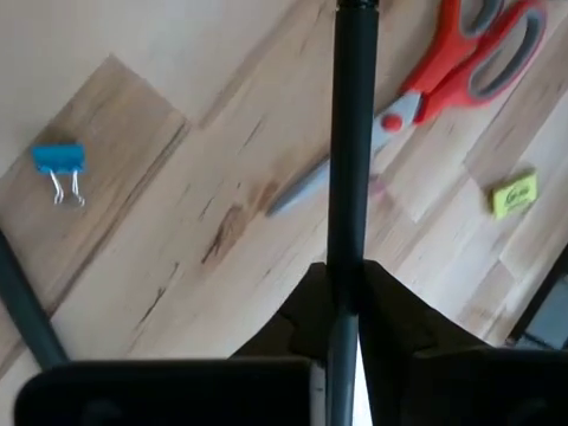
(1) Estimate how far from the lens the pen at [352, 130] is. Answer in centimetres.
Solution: 8.9 centimetres
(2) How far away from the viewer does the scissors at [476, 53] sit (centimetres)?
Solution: 20.5 centimetres
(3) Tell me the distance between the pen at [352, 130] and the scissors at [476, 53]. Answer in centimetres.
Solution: 16.3 centimetres
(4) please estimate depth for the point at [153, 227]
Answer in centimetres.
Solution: 16.6 centimetres
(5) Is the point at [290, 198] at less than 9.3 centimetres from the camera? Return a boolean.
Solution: false
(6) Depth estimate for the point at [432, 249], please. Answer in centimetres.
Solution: 24.3 centimetres
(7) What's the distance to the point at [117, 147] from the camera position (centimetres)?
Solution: 15.3 centimetres
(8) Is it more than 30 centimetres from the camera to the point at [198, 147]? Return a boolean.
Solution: false
